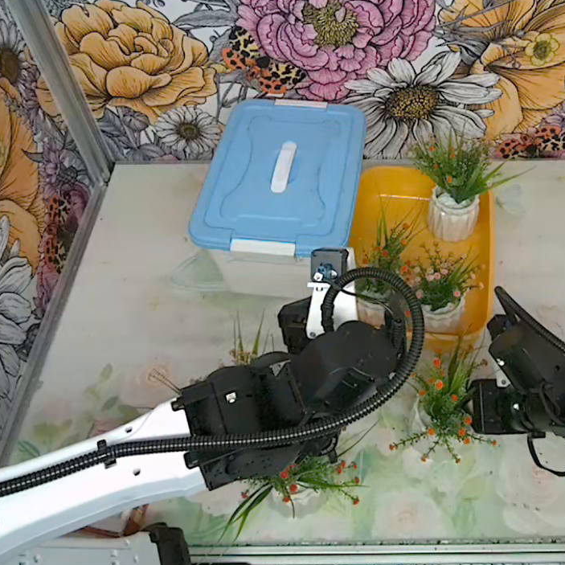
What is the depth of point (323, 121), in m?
1.064
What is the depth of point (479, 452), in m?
0.872
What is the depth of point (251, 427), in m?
0.475
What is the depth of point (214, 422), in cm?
47.7
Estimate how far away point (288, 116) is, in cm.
107.2
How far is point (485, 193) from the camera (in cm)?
110.0
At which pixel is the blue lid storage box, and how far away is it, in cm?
(281, 179), 96.8 cm
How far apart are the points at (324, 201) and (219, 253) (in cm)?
17.8
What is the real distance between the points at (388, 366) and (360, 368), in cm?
3.3
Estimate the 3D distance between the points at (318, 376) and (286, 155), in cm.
58.2
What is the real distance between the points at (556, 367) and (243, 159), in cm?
59.3
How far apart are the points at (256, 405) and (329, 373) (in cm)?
7.1
